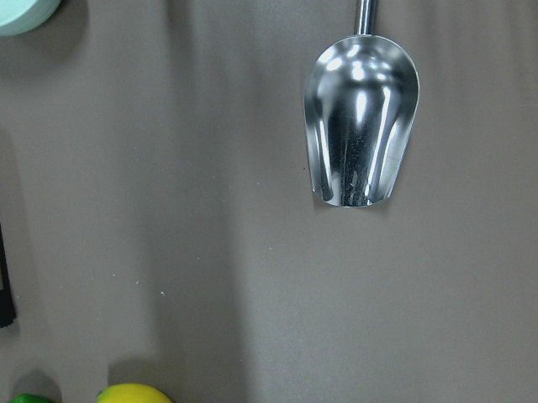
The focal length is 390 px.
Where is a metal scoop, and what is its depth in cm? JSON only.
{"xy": [361, 90], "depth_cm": 32.8}
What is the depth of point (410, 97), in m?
0.323
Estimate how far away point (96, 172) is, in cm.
37.9
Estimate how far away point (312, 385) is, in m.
0.370
